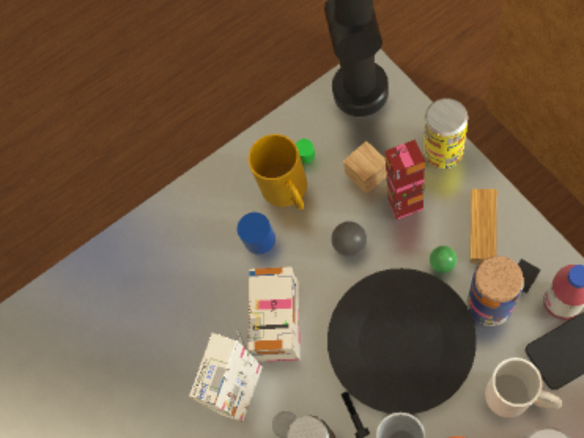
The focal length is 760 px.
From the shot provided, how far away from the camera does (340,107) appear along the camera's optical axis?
1.321 m

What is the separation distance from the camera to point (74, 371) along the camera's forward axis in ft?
4.023

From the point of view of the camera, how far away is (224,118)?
83.29 inches

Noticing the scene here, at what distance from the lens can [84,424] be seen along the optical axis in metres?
1.192

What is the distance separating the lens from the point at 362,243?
1192 millimetres

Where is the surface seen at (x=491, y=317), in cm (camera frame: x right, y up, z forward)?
(29.2, -14.4, 110.1)

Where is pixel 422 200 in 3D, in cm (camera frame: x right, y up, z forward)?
(20.8, 2.9, 120.6)

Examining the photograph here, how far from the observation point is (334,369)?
3.769 ft

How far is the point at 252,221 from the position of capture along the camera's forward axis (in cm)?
122.1

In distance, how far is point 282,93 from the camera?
2.119 m

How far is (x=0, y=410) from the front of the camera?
1220 millimetres

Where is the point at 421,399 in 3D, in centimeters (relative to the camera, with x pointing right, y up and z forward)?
(19.1, -26.6, 111.7)
